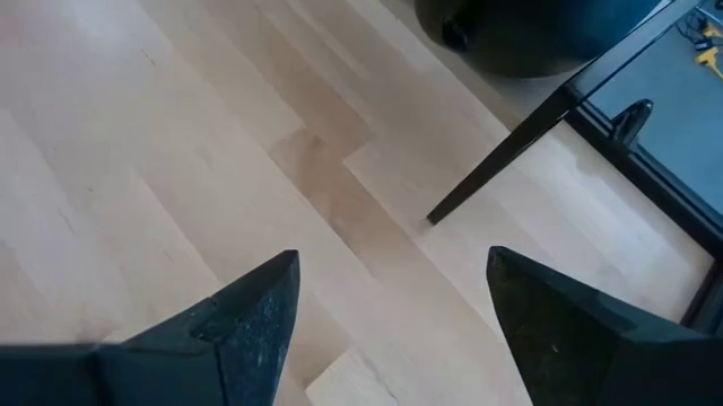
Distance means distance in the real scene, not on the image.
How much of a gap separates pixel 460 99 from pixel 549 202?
0.139 metres

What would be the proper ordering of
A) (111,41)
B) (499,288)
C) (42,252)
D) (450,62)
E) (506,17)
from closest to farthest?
(499,288) → (506,17) → (450,62) → (42,252) → (111,41)

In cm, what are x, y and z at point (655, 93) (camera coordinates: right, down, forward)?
(139.0, -52.5, 171.7)

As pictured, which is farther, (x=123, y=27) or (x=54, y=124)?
(x=123, y=27)

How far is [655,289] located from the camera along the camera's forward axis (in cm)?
34.4

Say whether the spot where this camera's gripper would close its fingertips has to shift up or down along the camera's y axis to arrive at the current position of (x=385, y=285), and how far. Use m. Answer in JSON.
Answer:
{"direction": "down", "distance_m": 0.048}

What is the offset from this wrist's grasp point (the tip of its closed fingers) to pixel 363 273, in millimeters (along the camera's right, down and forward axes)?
(-9, 38, 188)

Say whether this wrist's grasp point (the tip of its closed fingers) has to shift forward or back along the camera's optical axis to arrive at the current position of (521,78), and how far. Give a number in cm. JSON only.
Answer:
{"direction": "forward", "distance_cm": 7.7}

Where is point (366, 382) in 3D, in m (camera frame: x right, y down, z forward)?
(0.004, 0.130, 0.266)

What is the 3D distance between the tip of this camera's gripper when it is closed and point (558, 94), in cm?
12.8

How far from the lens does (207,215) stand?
0.291 meters

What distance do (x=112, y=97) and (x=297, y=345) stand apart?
10.35 inches

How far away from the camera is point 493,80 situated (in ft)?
0.639

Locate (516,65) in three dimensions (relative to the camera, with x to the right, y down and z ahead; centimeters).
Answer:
(7.5, -6.7, 17.7)

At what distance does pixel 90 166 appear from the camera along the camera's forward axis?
0.288 metres

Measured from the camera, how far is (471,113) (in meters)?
0.385

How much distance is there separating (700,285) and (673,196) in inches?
3.58

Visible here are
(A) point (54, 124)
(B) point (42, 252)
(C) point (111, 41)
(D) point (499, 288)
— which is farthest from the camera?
(C) point (111, 41)

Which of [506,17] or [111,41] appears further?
[111,41]

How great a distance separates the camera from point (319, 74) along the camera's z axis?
367 mm

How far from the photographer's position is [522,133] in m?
0.201

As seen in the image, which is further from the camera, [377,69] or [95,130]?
[377,69]

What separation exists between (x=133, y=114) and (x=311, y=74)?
163 mm

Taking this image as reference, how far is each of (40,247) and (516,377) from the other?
14.52 inches

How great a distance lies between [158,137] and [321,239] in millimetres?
163

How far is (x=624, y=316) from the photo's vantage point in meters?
0.065

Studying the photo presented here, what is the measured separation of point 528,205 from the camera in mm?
354
